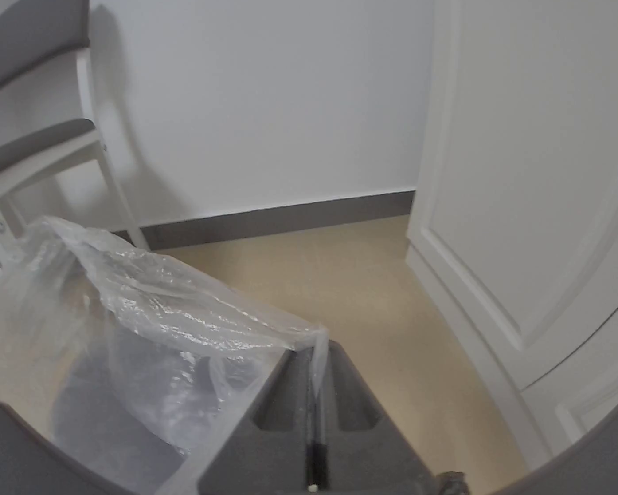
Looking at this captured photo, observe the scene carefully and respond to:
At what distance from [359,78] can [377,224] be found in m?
0.434

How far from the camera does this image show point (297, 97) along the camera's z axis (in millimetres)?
474

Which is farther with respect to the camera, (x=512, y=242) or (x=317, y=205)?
(x=317, y=205)

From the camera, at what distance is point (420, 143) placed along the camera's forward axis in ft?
1.950

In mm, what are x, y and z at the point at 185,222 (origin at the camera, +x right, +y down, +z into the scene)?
(-364, -68, 622)

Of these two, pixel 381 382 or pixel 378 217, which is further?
pixel 378 217

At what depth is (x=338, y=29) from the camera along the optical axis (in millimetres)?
381

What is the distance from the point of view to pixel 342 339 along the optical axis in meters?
0.438

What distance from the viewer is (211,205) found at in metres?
0.612

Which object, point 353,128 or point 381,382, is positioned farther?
point 353,128

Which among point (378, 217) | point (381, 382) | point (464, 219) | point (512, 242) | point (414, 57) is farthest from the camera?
point (378, 217)

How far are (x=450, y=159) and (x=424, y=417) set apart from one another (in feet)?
1.407

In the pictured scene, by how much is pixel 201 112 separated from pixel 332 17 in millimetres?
377

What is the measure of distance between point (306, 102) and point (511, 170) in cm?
45.2

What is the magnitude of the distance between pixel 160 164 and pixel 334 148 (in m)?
0.466

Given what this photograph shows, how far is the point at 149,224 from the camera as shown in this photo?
0.608m

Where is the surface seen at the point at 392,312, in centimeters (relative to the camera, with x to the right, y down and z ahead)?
(18.0, 14.2, 47.5)

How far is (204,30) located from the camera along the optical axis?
337mm

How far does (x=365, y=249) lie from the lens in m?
0.636

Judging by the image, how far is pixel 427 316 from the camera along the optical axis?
0.456 meters

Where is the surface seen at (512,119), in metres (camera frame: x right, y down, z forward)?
(0.247, -0.147, 0.192)

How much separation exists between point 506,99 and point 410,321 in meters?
0.427

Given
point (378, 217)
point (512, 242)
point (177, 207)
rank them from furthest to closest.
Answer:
point (378, 217), point (177, 207), point (512, 242)
